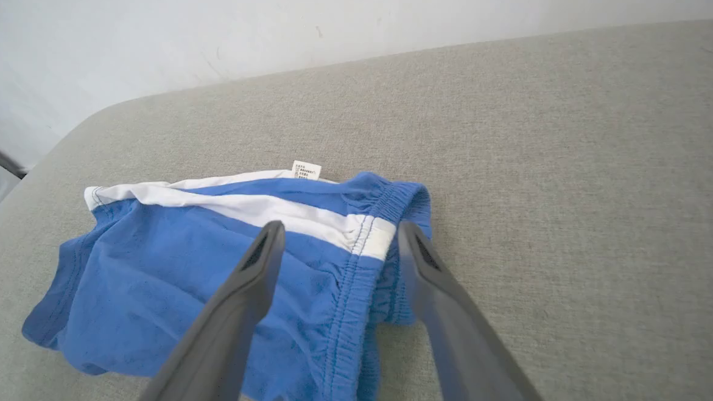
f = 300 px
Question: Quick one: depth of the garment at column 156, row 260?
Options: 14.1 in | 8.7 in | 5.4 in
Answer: 8.7 in

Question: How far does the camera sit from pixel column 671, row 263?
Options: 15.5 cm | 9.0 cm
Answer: 15.5 cm

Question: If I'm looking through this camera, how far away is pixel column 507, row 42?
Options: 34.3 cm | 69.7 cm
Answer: 34.3 cm

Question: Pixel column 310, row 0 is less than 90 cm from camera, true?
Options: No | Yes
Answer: Yes

